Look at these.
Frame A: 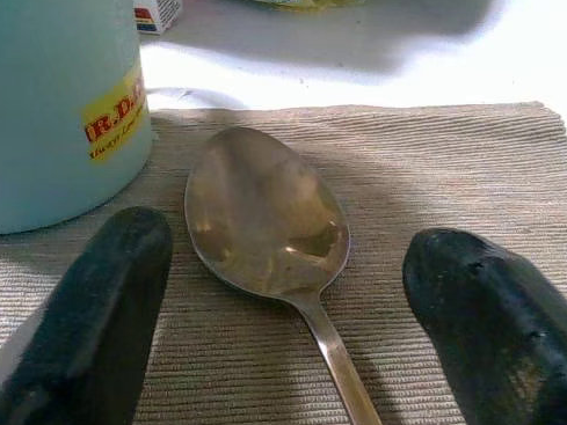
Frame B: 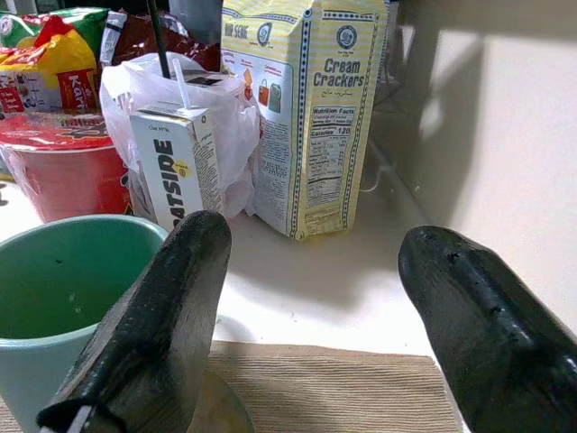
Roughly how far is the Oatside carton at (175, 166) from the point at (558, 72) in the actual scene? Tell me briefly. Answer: 21.2 centimetres
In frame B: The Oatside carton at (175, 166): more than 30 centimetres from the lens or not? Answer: no
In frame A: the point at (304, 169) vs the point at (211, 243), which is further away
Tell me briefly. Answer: The point at (304, 169) is more distant.
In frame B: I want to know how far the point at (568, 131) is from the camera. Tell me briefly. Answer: That's 15.5 centimetres.
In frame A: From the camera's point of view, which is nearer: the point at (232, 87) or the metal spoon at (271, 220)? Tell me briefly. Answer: It looks like the metal spoon at (271, 220) is nearer.
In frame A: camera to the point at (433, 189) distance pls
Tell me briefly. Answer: Roughly 13.5 centimetres from the viewpoint.
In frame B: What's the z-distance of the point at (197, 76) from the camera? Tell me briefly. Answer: Somewhere near 28.9 centimetres.
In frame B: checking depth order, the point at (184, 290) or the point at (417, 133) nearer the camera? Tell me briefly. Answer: I'd say the point at (184, 290).
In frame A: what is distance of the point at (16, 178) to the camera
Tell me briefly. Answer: The camera is 10.1 centimetres from the point at (16, 178).
